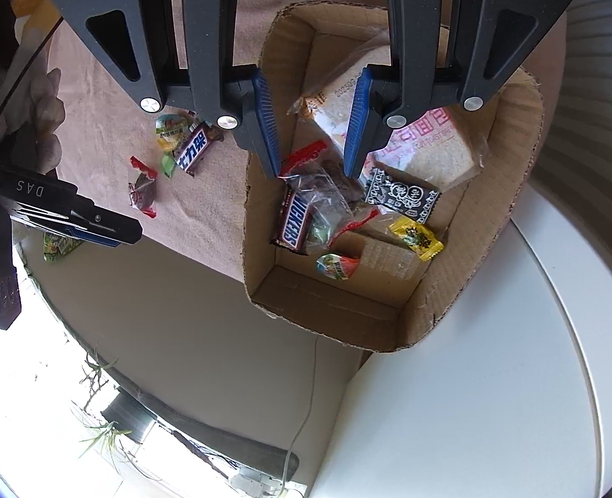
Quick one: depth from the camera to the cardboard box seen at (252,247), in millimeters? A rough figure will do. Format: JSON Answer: {"result_mm": 228}
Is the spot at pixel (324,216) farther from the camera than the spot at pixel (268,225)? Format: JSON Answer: {"result": false}
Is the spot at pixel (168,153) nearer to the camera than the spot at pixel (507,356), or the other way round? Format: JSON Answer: {"result": "spot at pixel (507,356)"}
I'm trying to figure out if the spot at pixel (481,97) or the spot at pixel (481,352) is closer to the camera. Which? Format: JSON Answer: {"result": "spot at pixel (481,97)"}
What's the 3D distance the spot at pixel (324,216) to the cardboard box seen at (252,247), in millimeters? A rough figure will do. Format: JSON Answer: {"result_mm": 72}
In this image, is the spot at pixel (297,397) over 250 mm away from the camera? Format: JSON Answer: {"result": true}
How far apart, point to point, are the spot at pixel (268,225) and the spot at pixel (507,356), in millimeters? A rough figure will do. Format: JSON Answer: {"result_mm": 233}
